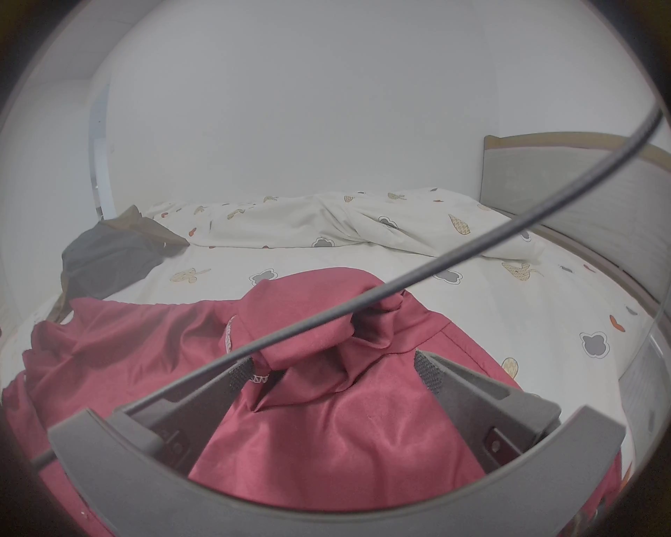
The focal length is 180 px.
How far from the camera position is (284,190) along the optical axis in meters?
0.86

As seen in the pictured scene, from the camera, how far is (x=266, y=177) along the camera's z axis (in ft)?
2.75

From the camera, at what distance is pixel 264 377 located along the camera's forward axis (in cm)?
9.3

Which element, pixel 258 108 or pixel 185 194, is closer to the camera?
pixel 258 108

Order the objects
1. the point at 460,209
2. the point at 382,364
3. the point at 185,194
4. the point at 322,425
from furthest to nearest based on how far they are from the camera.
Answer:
the point at 185,194 > the point at 460,209 > the point at 382,364 > the point at 322,425

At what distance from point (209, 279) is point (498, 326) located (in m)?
0.42

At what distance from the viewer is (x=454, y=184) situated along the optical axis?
2.646 feet

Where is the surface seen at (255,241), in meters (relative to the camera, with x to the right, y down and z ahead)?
(-0.193, -0.067, 0.422)

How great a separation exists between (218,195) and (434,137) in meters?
1.21

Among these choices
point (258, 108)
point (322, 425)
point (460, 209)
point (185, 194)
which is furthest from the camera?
point (185, 194)

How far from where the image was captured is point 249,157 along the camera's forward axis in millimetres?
791

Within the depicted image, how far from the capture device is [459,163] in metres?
0.75

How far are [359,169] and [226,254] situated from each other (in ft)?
2.31

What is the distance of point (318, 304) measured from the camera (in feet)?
0.33

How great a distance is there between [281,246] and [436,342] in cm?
35.4

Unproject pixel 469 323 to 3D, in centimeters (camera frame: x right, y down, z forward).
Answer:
(14.0, 5.6, 15.6)

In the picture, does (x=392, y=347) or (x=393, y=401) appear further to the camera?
(x=392, y=347)

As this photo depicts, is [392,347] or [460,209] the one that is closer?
[392,347]

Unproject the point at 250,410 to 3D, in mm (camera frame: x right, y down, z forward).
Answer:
(-53, 89, 90)

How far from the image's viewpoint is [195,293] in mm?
241

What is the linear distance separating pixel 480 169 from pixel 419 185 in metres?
0.40

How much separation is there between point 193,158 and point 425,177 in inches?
50.41

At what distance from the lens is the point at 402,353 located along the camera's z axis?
12.9 cm
